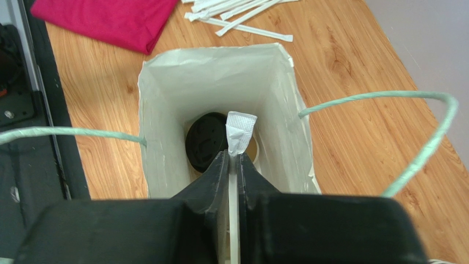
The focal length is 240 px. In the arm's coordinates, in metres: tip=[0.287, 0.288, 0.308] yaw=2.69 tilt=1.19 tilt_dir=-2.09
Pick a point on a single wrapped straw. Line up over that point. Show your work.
Single wrapped straw: at (240, 132)
Going straight down, the gripper lands at: (208, 189)
Gap right in the picture ≈ 0.007 m
Gap up in the picture ≈ 0.017 m
Picture right, in the arm's axes = (cos(yaw), sin(yaw)) = (cos(2.69), sin(2.69)) = (-0.900, 0.436)
Picture up, in the arm's axes = (-sin(yaw), cos(yaw)) = (-0.436, -0.900)
Move = gap right × picture right + gap up × picture up = 0.007 × (-0.900, 0.436) + 0.017 × (-0.436, -0.900) = (-0.014, -0.012) m
Target = tip + move = (0.287, 0.288) + (-0.014, -0.012) = (0.273, 0.276) m
Distance to move = √((-0.014)² + (-0.012)²) = 0.018 m
Lined up already (within 0.02 m)? 0.018 < 0.02, so yes
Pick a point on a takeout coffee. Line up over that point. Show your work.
Takeout coffee: at (205, 140)
Going straight down, the gripper lands at: (208, 189)
Gap right in the picture ≈ -0.011 m
Gap up in the picture ≈ 0.056 m
Picture right, in the arm's axes = (cos(yaw), sin(yaw)) = (cos(2.69), sin(2.69)) = (-0.900, 0.436)
Picture up, in the arm's axes = (-sin(yaw), cos(yaw)) = (-0.436, -0.900)
Move = gap right × picture right + gap up × picture up = -0.011 × (-0.900, 0.436) + 0.056 × (-0.436, -0.900) = (-0.015, -0.055) m
Target = tip + move = (0.287, 0.288) + (-0.015, -0.055) = (0.272, 0.233) m
Distance to move = √((-0.015)² + (-0.055)²) = 0.057 m
Lined up already (within 0.02 m)? 0.057 ≥ 0.02, so no
